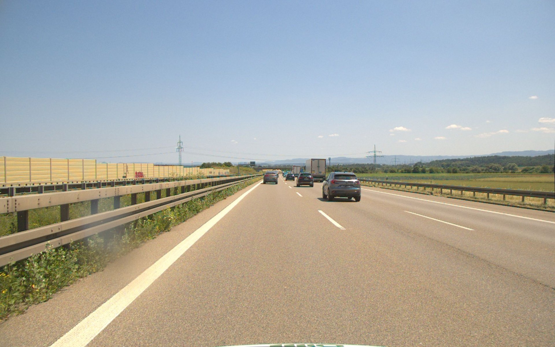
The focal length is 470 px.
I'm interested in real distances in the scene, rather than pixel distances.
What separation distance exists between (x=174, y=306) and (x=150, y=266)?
2240 millimetres

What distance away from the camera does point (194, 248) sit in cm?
918

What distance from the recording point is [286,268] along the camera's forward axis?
24.6ft

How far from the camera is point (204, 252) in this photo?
884 centimetres

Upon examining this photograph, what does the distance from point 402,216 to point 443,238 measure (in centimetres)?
573

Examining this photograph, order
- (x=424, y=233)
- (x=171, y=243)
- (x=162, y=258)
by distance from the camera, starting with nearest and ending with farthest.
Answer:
(x=162, y=258), (x=171, y=243), (x=424, y=233)

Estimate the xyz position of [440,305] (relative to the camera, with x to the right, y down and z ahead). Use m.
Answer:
(1.83, 1.49, 5.41)

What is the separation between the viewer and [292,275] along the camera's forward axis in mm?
6986

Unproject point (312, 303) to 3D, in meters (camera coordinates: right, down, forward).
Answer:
(0.36, 1.52, 5.57)

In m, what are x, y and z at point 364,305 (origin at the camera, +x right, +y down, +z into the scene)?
(0.97, 1.50, 5.46)

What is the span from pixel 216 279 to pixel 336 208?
46.0ft

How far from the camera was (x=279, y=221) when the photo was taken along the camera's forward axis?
14543mm

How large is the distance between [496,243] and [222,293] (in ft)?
23.4

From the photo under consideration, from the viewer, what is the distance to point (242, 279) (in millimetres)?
6758

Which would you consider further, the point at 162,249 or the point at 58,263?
the point at 162,249

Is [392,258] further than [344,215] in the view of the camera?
No

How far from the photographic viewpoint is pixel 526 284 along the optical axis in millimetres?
6648

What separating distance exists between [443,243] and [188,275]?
5.95 meters

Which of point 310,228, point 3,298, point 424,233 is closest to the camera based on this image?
point 3,298

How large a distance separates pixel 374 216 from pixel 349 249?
7.75 meters

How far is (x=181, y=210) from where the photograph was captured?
14509 millimetres

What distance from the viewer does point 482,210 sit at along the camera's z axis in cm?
1985

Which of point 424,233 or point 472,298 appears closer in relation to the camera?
point 472,298
